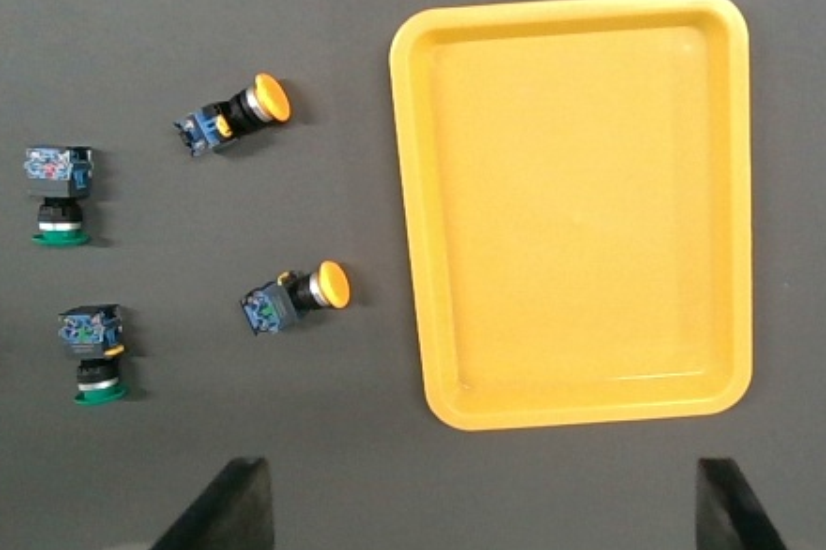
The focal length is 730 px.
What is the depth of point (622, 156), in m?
0.578
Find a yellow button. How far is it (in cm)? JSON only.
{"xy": [269, 92], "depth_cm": 54.5}
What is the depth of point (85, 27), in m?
0.562
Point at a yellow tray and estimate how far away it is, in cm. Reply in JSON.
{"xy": [573, 132], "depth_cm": 57.4}
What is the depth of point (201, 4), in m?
0.559
